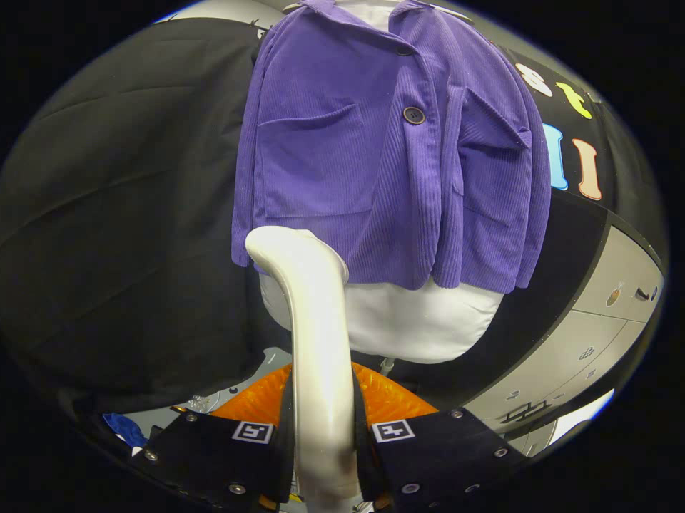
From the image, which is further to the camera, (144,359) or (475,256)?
(144,359)

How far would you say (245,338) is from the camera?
101.3 cm

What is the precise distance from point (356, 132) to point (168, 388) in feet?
4.260

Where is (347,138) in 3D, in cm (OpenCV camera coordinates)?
(0.8, -14.1, 21.5)

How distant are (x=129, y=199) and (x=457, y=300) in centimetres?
82.8

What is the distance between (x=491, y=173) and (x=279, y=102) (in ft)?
0.823

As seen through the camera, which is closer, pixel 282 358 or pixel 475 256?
pixel 475 256

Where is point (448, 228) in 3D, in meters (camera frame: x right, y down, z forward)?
(0.088, -0.027, 0.179)

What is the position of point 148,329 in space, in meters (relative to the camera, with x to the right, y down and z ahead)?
(-0.723, 0.310, 0.610)

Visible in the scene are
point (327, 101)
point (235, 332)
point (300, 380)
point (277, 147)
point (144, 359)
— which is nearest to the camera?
point (300, 380)

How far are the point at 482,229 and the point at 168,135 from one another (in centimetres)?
84.3

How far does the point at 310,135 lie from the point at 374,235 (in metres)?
0.143

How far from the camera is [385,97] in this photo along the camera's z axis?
0.608 feet

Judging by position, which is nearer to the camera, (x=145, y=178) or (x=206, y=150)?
(x=145, y=178)

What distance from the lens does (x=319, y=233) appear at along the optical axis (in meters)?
0.252

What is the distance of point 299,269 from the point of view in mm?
132

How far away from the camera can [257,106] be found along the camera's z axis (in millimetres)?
229

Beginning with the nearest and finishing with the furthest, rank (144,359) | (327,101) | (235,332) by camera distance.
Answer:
(327,101) → (144,359) → (235,332)

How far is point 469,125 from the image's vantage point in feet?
0.528

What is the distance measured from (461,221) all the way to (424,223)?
39mm

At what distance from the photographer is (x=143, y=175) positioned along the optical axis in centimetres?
47.1

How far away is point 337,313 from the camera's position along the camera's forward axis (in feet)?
0.400

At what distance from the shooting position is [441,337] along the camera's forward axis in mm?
249
